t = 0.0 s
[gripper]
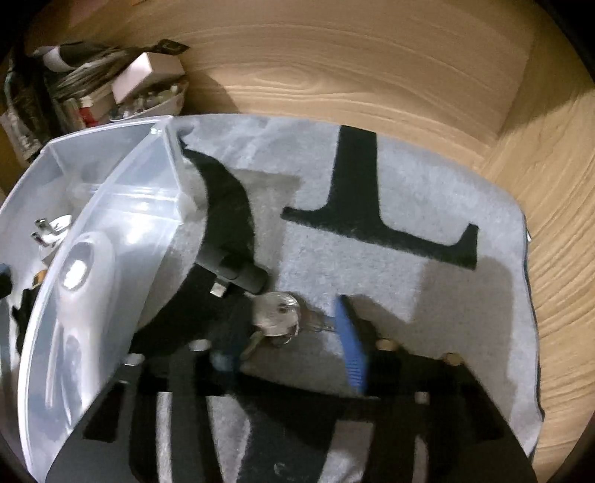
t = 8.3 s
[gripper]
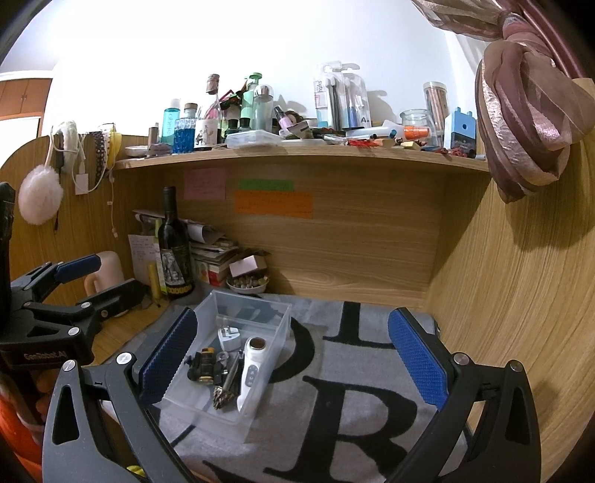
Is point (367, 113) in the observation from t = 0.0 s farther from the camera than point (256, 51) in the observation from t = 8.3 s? nope
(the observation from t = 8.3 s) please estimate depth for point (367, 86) about 427 mm
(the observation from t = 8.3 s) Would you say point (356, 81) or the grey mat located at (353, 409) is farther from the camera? point (356, 81)
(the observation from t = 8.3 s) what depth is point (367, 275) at about 540 mm
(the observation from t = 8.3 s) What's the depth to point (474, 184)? about 285 mm
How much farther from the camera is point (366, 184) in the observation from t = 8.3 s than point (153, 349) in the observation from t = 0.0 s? 381 mm
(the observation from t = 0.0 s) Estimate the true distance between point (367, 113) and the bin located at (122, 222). about 282 mm
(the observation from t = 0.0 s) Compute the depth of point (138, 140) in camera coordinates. about 105 mm
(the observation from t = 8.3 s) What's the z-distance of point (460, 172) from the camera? about 310 mm
